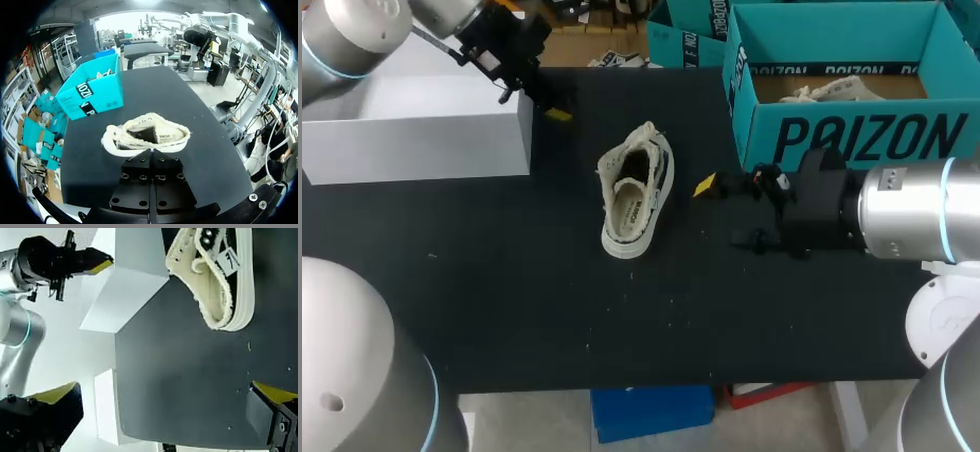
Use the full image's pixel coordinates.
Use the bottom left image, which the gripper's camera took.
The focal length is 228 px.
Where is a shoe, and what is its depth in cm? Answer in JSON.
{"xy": [213, 261], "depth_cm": 29.5}
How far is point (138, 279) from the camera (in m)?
0.53
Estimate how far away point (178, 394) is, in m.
0.46
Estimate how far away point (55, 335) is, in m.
1.51
